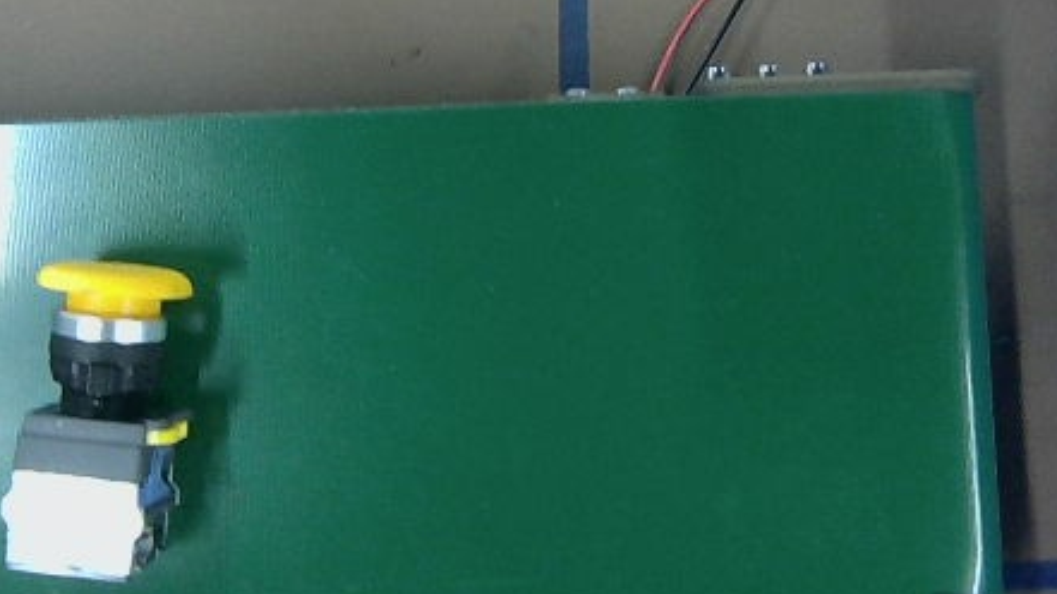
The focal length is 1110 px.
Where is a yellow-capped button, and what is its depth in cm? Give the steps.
Position in the image: (101, 286)
Endpoints: (46, 289), (192, 289)
Size in pixels = 192 − 46 = 146 px
True size ≈ 3.9 cm
Depth = focal length × true size ÷ size in pixels = 1110 × 3.9 ÷ 146 = 29.7 cm
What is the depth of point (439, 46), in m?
0.39
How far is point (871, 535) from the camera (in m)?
0.31
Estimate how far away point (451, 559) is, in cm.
30.8
